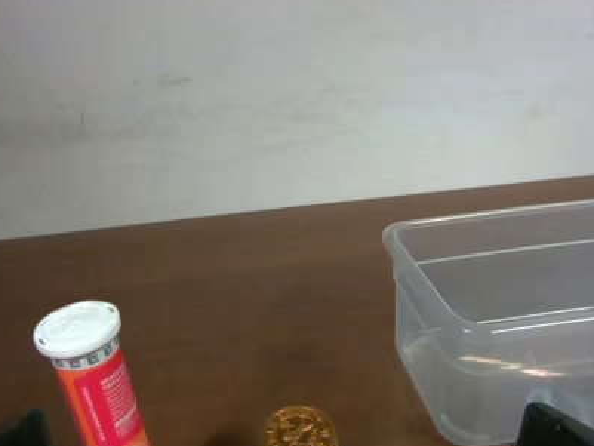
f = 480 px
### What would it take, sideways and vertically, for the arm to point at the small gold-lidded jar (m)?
0.006 metres to the right / 0.115 metres down

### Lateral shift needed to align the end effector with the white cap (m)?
0.086 metres to the left

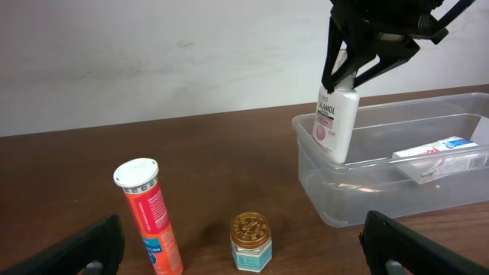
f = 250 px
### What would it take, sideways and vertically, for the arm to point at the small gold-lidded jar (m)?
0.006 metres to the right / 0.115 metres down

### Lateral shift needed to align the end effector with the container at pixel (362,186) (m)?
0.124 metres to the right

